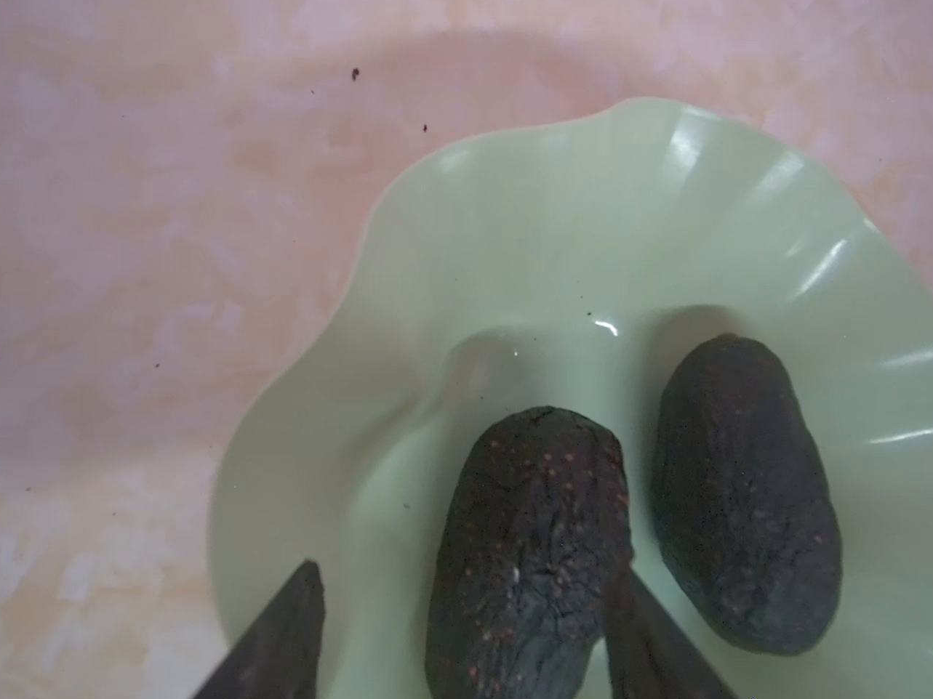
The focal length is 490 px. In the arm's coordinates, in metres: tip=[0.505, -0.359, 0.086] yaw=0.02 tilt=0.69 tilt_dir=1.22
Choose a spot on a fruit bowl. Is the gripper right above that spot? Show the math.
Fruit bowl: pixel (568, 250)
Spot straight below the gripper: (401, 522)
Error right in the picture ≈ 0.049 m
Error up in the picture ≈ 0.078 m
Picture right, in the arm's axes = (cos(yaw), sin(yaw)) = (cos(0.02), sin(0.02)) = (1.000, 0.020)
Picture up, in the arm's axes = (-sin(yaw), cos(yaw)) = (-0.020, 1.000)
Move = error right * picture right + error up * picture up = 0.049 * (1.000, 0.020) + 0.078 * (-0.020, 1.000) = (0.047, 0.079) m
Goal = tip + move = (0.505, -0.359) + (0.047, 0.079) = (0.552, -0.280) m
Length of the move = sqrt(0.047^2 + 0.079^2) = 0.092 m
Lined up (within 0.02 m)? 0.092 >= 0.02, so no
